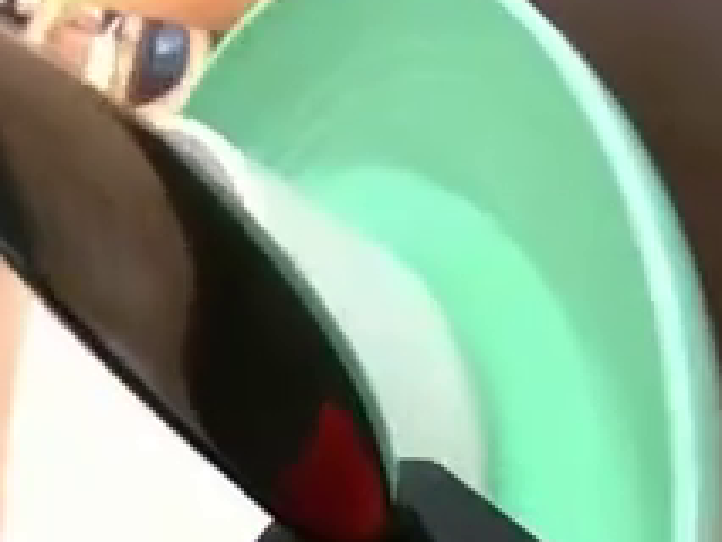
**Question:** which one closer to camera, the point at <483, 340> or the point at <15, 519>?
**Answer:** Should be the point at <483, 340>.

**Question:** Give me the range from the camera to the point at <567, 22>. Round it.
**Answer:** I'd estimate 25 cm.

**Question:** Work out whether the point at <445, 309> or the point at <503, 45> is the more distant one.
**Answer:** The point at <445, 309>, I'd say.

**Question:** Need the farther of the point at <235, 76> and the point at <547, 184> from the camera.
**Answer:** I'd go with the point at <235, 76>.

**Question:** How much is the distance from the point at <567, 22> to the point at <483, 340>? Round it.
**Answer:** Around 7 cm, point to point.

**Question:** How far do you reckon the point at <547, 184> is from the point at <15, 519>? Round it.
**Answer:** My estimate is 41 cm.

